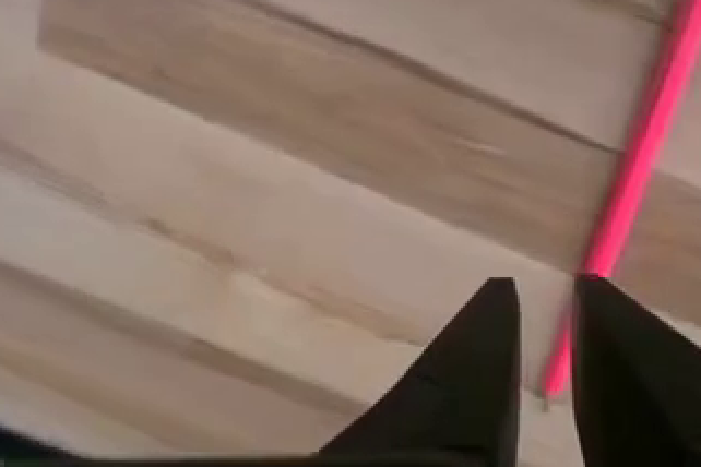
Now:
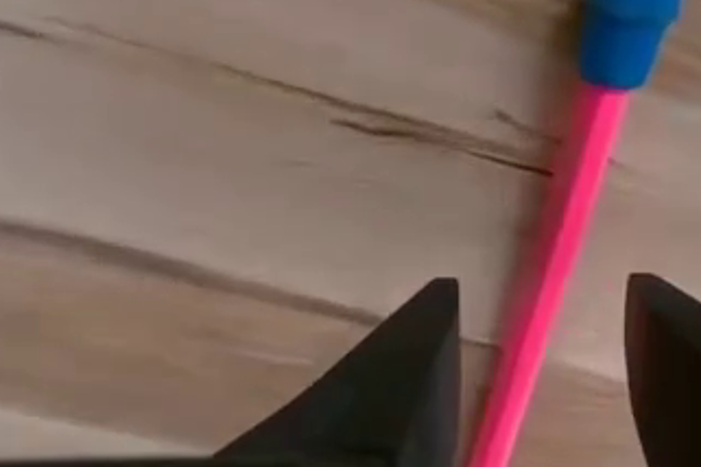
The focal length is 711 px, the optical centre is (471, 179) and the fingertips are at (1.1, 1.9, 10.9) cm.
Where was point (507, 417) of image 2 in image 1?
[626, 203]
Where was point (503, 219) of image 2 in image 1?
[638, 57]
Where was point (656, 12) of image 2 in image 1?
out of view
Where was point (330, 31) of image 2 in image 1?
out of view
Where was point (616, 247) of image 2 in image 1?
out of view
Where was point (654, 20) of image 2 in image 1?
out of view
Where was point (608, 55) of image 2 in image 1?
out of view
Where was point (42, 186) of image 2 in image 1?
[368, 13]
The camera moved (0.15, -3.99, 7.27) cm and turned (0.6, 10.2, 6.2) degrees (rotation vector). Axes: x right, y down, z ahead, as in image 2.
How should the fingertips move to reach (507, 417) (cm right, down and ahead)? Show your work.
In image 1: (626, 203)
Lens distortion: small
Without the rotation = (626, 203) rotated by (-0.6, -10.2, -6.2) degrees = (499, 200)
Parallax in y = 200 - 417 = -217 px
Pixels from centre = 200 - 179 = 21 px
Depth = (focal length * move down - pixels from centre * move ahead) / parallax = (711 * (-3.99) - 21 * 7.27) / (-217) = (-2836.89 - 152.67) / (-217) = -2989.56 / (-217) = 13.8 cm
Right of the camera = (x - centre x) * depth / focal length = (507 - 471) * 13.8 / 711 = 0.7 cm
Down from the camera = (y - centre y) * depth / focal length = (417 - 179) * 13.8 / 711 = 4.6 cm
Offset = (right, down, depth) - fingertips = (0.7, 4.6, 13.8) - (1.1, 1.9, 10.9) = (-0.4, 2.7, 2.9) cm
Is that point where the fingertips would close? no
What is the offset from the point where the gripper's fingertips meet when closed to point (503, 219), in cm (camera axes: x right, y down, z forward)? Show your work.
In image 1: (638, 57)
Lens distortion: small
Without the rotation = (638, 57) rotated by (-0.6, -10.2, -6.2) degrees = (495, 57)
Parallax in y = 57 - 219 = -162 px
Pixels from centre = 57 - 179 = -122 px
Depth = (focal length * move down - pixels from centre * move ahead) / parallax = (711 * (-3.99) - (-122) * 7.27) / (-162) = (-2836.89 - (-886.94)) / (-162) = -1949.95 / (-162) = 12.0 cm
Right of the camera = (x - centre x) * depth / focal length = (503 - 471) * 12.0 / 711 = 0.5 cm
Down from the camera = (y - centre y) * depth / focal length = (219 - 179) * 12.0 / 711 = 0.7 cm
Offset = (right, down, depth) - fingertips = (0.5, 0.7, 12.0) - (1.1, 1.9, 10.9) = (-0.6, -1.2, 1.1) cm
Is that point where the fingertips would close? maybe
